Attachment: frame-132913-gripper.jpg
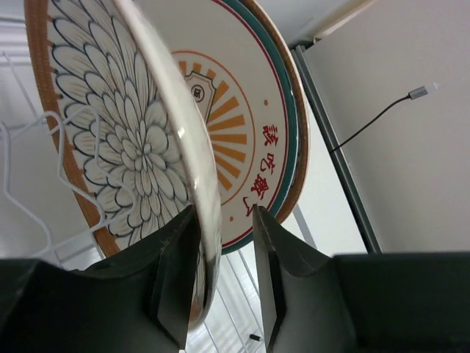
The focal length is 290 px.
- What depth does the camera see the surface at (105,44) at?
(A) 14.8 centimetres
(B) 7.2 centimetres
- A
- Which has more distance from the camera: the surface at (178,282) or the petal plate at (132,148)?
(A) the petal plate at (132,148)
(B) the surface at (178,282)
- A
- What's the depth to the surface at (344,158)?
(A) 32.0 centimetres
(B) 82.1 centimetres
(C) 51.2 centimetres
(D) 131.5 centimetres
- B
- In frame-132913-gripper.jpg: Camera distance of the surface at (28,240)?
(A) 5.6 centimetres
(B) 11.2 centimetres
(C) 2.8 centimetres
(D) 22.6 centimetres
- D
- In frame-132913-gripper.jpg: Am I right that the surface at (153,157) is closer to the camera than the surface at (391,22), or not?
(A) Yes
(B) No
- A
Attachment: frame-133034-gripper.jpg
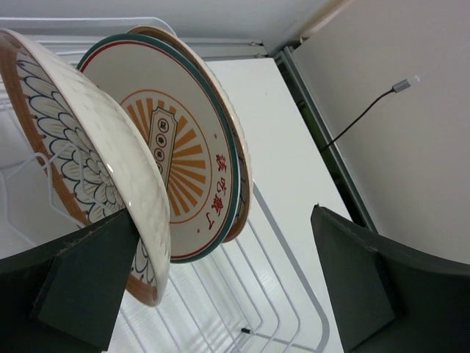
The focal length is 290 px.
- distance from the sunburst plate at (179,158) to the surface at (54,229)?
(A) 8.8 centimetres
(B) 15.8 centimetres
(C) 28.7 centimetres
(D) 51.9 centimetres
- B
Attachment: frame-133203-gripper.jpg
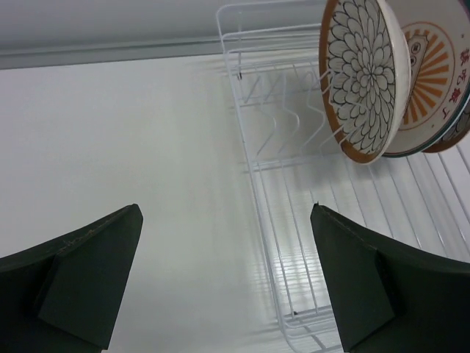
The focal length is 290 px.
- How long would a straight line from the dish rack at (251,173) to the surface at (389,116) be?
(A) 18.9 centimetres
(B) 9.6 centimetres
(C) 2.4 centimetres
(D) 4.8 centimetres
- A
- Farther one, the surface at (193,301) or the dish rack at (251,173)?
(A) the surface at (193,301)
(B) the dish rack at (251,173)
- B
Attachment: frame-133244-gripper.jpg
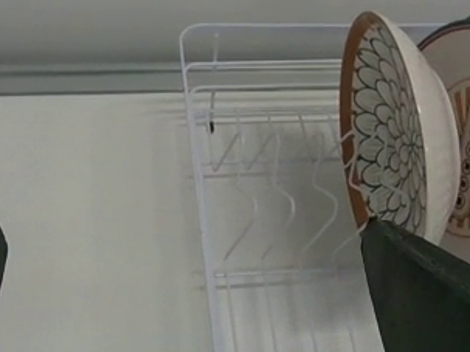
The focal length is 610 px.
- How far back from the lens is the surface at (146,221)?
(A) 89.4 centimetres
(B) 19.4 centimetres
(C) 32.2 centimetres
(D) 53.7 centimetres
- D
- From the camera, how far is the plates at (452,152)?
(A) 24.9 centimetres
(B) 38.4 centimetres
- B
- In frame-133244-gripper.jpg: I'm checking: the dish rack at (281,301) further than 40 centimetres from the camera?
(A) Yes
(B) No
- A
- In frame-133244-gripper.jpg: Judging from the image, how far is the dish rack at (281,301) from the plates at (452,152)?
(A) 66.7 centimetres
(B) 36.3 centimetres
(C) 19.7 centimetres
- C
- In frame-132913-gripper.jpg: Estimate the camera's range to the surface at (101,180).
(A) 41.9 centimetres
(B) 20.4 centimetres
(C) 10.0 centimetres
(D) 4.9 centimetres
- B
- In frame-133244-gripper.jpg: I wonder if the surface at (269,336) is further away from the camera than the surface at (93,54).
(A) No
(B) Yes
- A
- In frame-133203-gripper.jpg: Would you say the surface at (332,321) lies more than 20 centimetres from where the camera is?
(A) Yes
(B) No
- A
